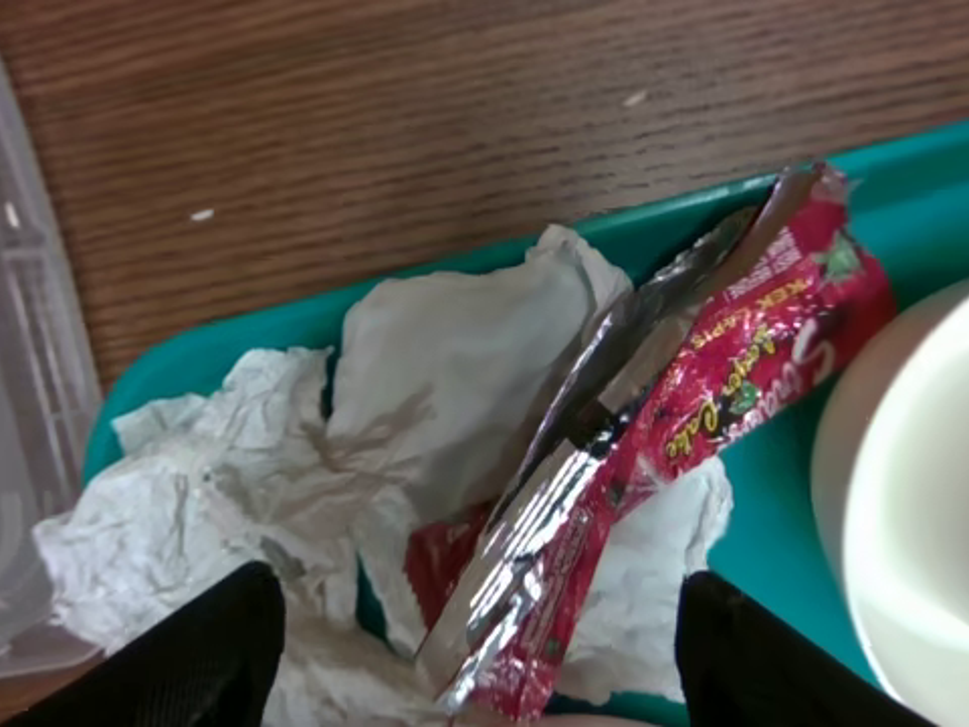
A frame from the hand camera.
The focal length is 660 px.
- Estimate how far the red snack wrapper near (683, 423) sits to the left or right of the gripper tips.
- 43 mm right
- how much do i slide the jaws over and up or down so they're lined up on the teal tray near (965, 182)
- 118 mm right, then 43 mm up
- how should the end effector move to reach the crumpled white napkin near (420, 384), relative to itself
- 14 mm left, then 2 mm up, then 63 mm forward
- Depth to the teal tray near (965, 182), please.
- About 158 mm
